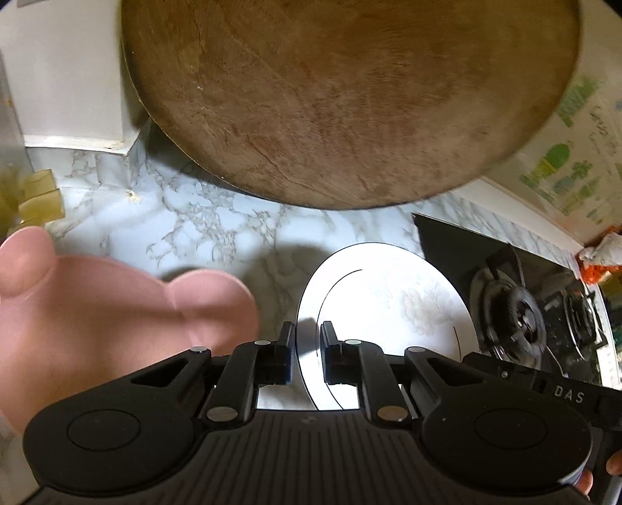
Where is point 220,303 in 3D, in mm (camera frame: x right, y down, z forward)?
(-66, 34, 212)

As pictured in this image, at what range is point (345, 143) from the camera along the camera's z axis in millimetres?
241

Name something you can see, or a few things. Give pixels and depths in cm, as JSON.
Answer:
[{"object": "marble-patterned counter", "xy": [202, 221], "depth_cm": 26.8}]

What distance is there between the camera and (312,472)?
43 millimetres

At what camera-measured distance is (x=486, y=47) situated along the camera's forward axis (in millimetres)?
143

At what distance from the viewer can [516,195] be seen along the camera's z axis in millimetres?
488

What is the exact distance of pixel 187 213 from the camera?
0.870 ft

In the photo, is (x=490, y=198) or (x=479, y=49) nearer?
(x=479, y=49)

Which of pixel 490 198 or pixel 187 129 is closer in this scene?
pixel 187 129

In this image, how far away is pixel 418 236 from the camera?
376mm

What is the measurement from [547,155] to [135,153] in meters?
0.650

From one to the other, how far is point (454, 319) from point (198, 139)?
25.5 cm

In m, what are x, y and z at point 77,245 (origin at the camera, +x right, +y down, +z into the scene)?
(-0.210, -0.012, 0.205)

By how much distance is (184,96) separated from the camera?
178 millimetres

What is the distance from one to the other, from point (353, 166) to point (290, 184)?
0.065 meters

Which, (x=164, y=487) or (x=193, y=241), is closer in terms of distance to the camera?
(x=164, y=487)

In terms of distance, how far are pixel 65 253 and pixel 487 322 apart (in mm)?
483

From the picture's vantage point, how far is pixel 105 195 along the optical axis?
237mm
